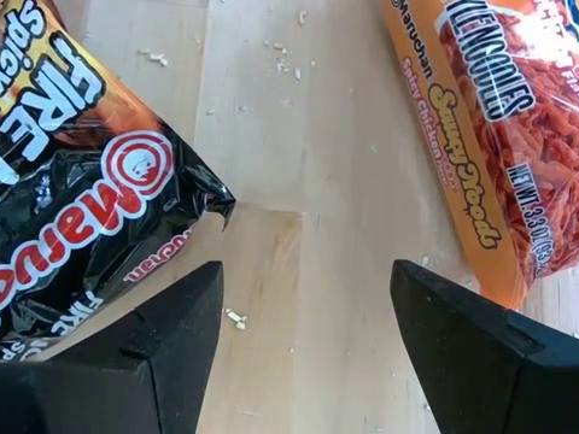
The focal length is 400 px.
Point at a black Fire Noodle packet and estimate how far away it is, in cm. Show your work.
Position in the image: (6, 170)
Endpoints: (66, 28), (66, 336)
Apparent size = 336 - 28 = 308 px
Real size: about 9.4 cm
Depth = focal length * real size / apparent size = 400 * 9.4 / 308 = 12.2 cm
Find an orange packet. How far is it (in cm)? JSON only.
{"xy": [536, 134], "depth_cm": 12.0}
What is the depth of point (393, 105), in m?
0.161
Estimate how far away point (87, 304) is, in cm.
11.9
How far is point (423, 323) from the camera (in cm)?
8.8
